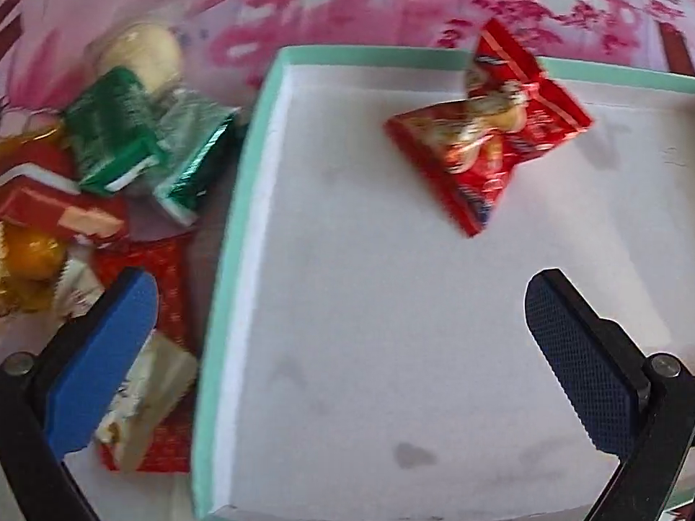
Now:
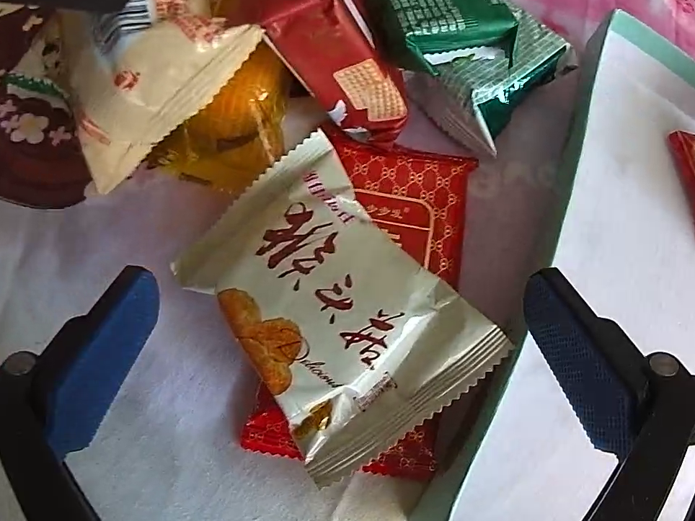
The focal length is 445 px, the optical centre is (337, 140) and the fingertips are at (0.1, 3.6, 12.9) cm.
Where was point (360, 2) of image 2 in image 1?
[65, 164]
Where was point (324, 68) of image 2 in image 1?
[51, 222]
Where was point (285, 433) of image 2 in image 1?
[108, 449]
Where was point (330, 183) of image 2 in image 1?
[85, 289]
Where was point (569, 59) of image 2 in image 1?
[242, 119]
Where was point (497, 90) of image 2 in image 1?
[169, 182]
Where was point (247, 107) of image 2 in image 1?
[43, 255]
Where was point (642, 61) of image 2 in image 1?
[335, 71]
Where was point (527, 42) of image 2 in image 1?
[197, 127]
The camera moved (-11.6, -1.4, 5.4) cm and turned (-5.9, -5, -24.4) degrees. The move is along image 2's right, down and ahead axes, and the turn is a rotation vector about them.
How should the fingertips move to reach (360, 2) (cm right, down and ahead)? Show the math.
Same point in image 1: (65, 164)
Lens distortion: too large to triangulate
Estimated depth ≈ 14.5 cm
Right of the camera ≈ 0.8 cm
Down from the camera ≈ -4.7 cm
From the fingertips = (right, down, depth) - fingertips = (0.8, -4.7, 14.5) - (0.1, 3.6, 12.9) = (0.7, -8.3, 1.6) cm
Between the fingers? no
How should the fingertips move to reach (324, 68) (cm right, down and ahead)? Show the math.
Same point in image 1: (51, 222)
Lens distortion: too large to triangulate
Estimated depth ≈ 13.2 cm
Right of the camera = (x - centre x) * depth / focal length = (324 - 337) * 13.2 / 445 = -0.4 cm
Down from the camera = (y - centre y) * depth / focal length = (68 - 140) * 13.2 / 445 = -2.1 cm
From the fingertips = (right, down, depth) - fingertips = (-0.4, -2.1, 13.2) - (0.1, 3.6, 12.9) = (-0.5, -5.7, 0.3) cm
Between the fingers? no
